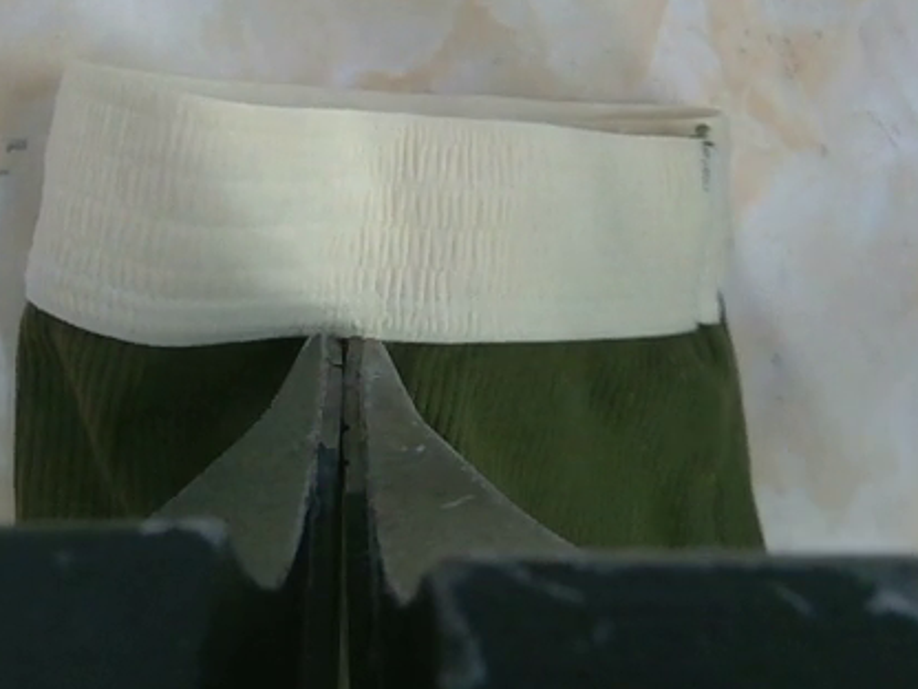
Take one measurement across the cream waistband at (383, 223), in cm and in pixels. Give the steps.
Real span ≈ 12.1 cm
Edge pixels: (43, 199), (728, 248)
Apparent span = √((728 − 43)² + (248 − 199)²) = 687 px
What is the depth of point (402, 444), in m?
0.099
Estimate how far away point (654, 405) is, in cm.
18.4
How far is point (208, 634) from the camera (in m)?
0.036
